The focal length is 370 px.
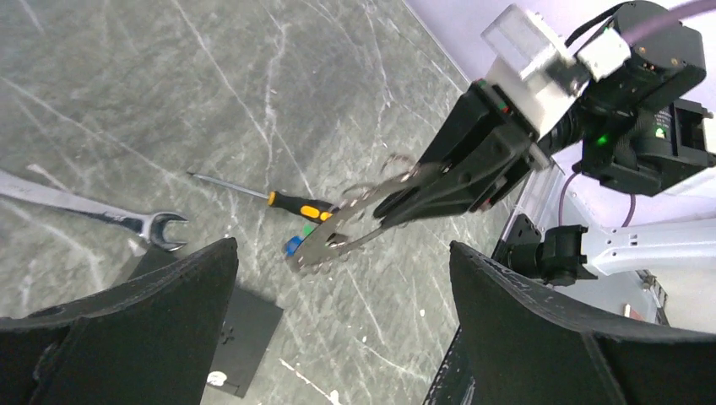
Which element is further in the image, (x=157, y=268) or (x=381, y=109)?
(x=381, y=109)

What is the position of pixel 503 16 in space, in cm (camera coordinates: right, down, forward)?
(8.3, -10.6, 20.3)

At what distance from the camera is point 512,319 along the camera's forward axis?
88 millimetres

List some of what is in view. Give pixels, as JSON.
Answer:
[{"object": "keyring", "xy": [338, 237]}, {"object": "blue key", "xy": [292, 245]}, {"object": "green key", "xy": [308, 230]}]

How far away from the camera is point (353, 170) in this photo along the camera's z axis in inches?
21.22

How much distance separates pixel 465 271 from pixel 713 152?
302 millimetres

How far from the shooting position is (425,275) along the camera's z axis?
1.854 ft

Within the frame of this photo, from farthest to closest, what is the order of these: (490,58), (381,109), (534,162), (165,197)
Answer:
(490,58)
(381,109)
(165,197)
(534,162)

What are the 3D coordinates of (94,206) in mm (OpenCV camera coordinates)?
(-264, 2, 364)

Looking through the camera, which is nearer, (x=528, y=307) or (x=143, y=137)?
(x=528, y=307)

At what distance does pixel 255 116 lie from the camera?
1.570 ft

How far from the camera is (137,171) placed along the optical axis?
39.5 centimetres

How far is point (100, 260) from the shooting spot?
1.190 ft

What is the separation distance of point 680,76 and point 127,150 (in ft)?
1.608

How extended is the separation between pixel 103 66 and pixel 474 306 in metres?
0.465

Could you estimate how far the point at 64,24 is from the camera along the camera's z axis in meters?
0.389

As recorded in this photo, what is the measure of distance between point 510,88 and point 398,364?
0.405m

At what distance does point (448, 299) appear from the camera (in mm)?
578
